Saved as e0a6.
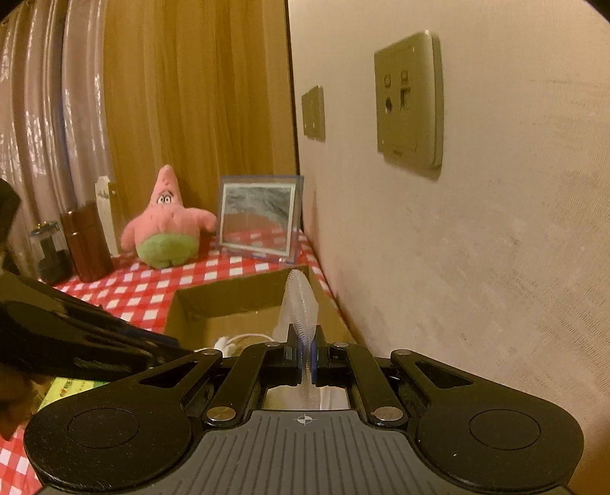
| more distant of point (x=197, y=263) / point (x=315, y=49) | point (x=197, y=263) |
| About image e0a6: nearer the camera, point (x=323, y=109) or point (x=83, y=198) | point (x=323, y=109) |
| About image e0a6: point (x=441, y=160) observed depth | 14.3 cm |
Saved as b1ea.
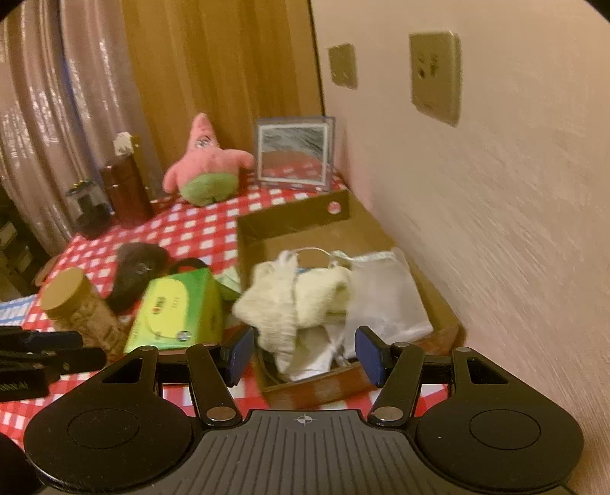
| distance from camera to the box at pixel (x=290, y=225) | 52.9 cm |
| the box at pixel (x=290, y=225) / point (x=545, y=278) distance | 43.7 cm |
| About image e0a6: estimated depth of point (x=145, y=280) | 57.2 cm |
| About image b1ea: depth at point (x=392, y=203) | 43.0 cm |
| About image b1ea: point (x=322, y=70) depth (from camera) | 63.3 cm |
